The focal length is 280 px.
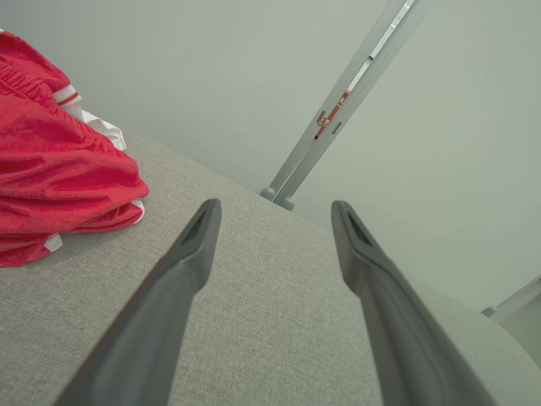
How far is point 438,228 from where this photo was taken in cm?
86.8

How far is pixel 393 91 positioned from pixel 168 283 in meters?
0.74

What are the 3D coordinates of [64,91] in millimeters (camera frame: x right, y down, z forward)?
(-197, -106, 251)

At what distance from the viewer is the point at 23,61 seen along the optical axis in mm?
233

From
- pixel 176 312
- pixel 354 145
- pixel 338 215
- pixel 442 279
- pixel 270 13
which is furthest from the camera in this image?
pixel 442 279

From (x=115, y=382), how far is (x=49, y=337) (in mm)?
179

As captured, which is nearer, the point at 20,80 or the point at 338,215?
the point at 338,215

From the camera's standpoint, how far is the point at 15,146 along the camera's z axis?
0.17m

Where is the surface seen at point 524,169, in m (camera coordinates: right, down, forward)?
(0.721, -0.095, 0.762)

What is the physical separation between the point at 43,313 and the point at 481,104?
907 millimetres

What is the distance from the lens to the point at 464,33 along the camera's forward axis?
1.974ft

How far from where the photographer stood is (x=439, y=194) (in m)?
0.81

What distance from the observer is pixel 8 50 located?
0.751ft

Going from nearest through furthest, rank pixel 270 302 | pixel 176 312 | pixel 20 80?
pixel 176 312
pixel 20 80
pixel 270 302

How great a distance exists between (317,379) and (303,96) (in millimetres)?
604

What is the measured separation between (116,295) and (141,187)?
109 mm

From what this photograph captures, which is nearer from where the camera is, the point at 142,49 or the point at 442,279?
the point at 142,49

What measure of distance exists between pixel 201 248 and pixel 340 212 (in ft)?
0.16

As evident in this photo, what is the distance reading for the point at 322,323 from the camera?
30.6 cm

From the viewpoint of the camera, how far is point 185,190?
0.36 metres

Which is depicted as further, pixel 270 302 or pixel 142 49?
pixel 142 49

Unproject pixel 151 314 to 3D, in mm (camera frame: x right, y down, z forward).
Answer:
(-27, 25, 62)

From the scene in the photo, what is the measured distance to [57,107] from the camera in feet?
0.73
